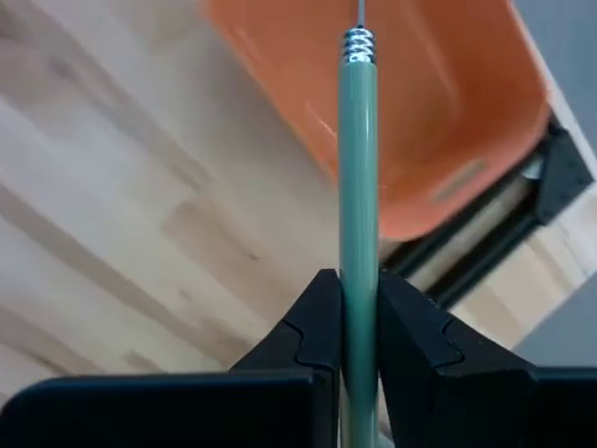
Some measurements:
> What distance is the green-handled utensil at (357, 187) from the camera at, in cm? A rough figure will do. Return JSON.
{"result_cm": 9}
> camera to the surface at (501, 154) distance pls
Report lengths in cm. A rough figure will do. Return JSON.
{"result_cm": 26}
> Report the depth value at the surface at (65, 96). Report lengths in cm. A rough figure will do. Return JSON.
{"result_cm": 27}
